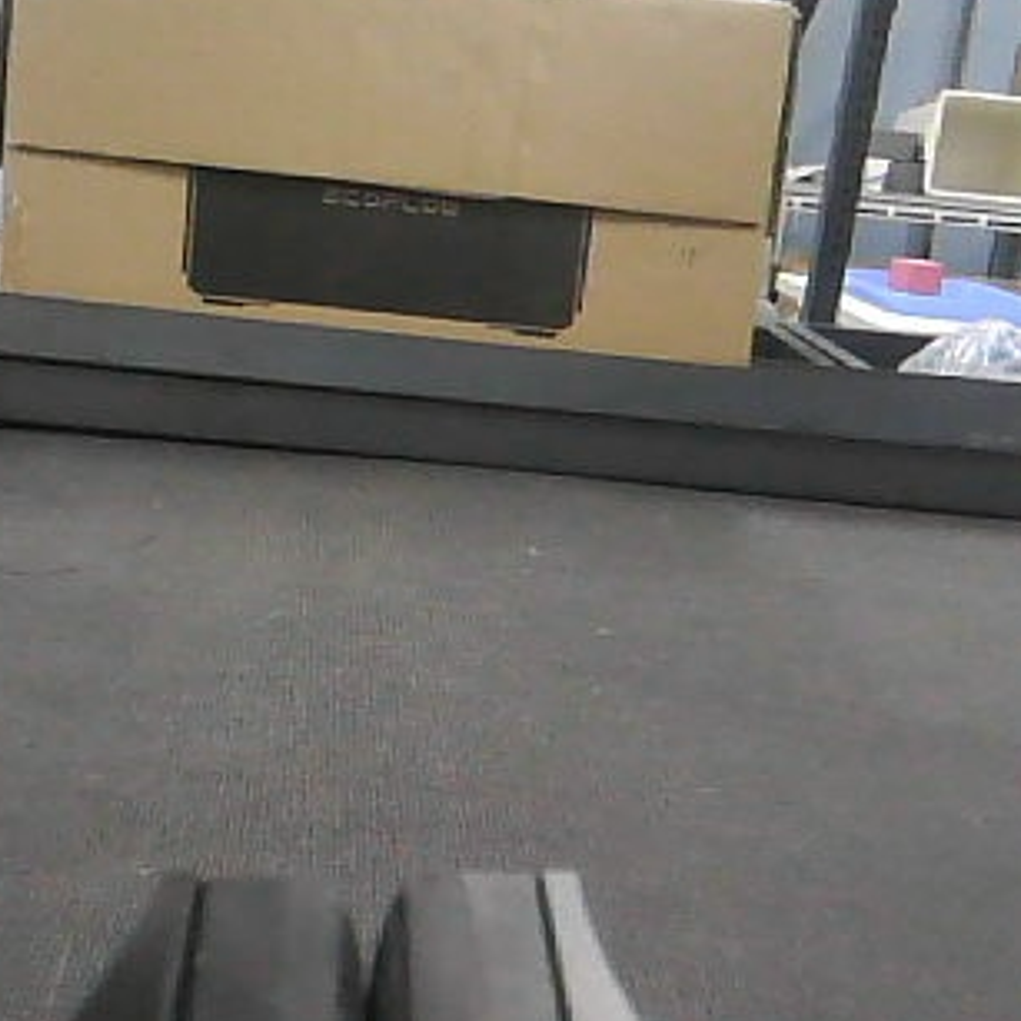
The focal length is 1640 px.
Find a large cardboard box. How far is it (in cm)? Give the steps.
Pixel: (254, 131)
Edge pixels: (8, 107), (775, 186)
Span in the image = sqrt((775 - 8)^2 + (186 - 107)^2) = 771 px
True span ≈ 44.4 cm
Distance from the camera = focal length * true span / span in the image = 1640 * 44.4 / 771 = 94.4 cm
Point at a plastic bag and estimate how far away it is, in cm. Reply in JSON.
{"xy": [999, 354], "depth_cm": 164.2}
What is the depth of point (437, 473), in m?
0.940
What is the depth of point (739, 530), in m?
0.893
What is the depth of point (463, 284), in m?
0.956
